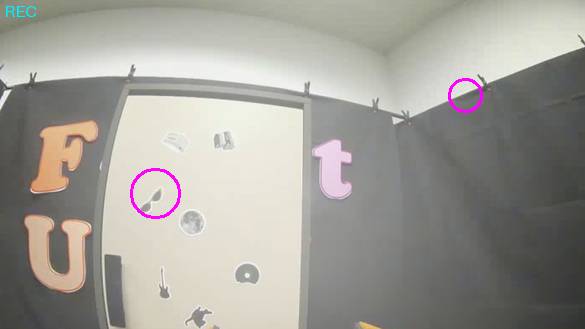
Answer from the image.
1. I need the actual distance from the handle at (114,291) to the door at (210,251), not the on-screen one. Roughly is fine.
20 cm
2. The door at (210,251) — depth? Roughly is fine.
44 cm
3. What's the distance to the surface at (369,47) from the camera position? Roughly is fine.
263 cm
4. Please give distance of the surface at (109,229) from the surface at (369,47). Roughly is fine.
297 cm
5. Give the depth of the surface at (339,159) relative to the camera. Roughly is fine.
123 cm
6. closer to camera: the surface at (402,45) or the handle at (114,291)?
the handle at (114,291)
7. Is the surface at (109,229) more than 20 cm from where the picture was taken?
yep
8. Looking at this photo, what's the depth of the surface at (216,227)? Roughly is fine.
46 cm
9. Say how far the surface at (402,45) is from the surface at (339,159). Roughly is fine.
202 cm
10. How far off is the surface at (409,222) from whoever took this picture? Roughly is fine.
118 cm
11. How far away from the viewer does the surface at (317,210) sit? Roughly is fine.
110 cm
